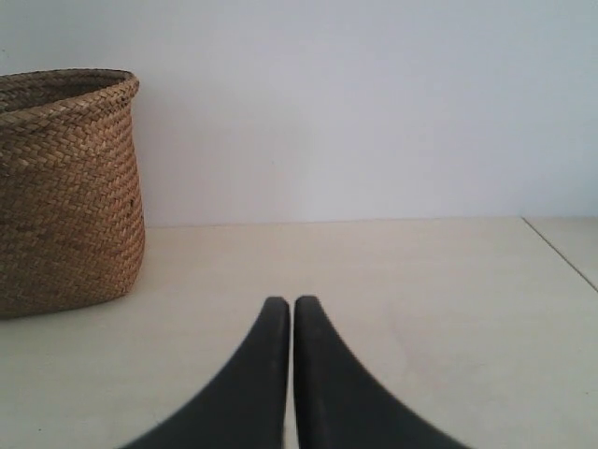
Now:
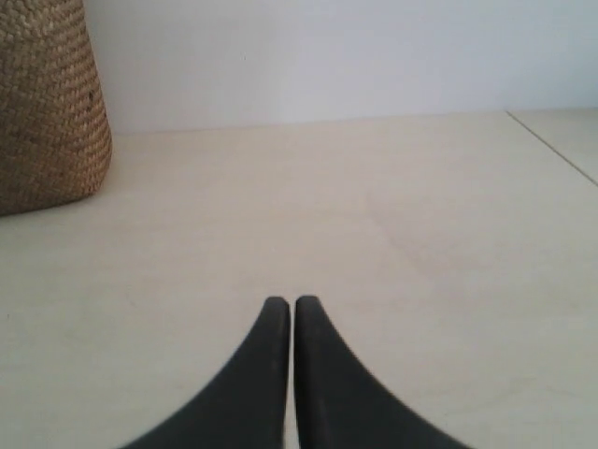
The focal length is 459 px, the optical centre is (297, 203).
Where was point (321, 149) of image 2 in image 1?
[343, 251]
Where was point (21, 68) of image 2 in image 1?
[73, 184]
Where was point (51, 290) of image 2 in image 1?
[83, 400]
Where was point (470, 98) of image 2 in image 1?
[485, 203]
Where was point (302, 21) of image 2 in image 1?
[326, 133]
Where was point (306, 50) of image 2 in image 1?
[330, 157]
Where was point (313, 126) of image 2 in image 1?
[334, 226]
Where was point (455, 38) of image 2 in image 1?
[470, 150]
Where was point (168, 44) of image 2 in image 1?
[203, 150]
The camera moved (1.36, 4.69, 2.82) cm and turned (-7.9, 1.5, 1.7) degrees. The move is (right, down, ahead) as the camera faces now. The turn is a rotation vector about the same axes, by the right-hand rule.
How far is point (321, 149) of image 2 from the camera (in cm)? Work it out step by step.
In image 1: (343, 251)
Lens distortion: small
Corrected for the turn = (343, 251) rotated by (7.9, -1.5, -1.7) degrees = (331, 186)
Shift in y = 186 - 149 = 37 px
Pixels from centre = 186 - 203 = -17 px
Depth = (focal length * move down - pixels from centre * move ahead) / shift = (459 * 4.69 - (-17) * 2.82) / 37 = (2152.71 - (-47.94)) / 37 = 2200.65 / 37 = 59.5 cm
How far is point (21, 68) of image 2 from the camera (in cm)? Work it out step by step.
In image 1: (73, 184)
Lens distortion: small
Corrected for the turn = (73, 184) rotated by (7.9, -1.5, -1.7) degrees = (53, 126)
Shift in y = 126 - 68 = 58 px
Pixels from centre = 126 - 203 = -77 px
Depth = (focal length * move down - pixels from centre * move ahead) / shift = (459 * 4.69 - (-77) * 2.82) / 58 = (2152.71 - (-217.14)) / 58 = 2369.85 / 58 = 40.9 cm
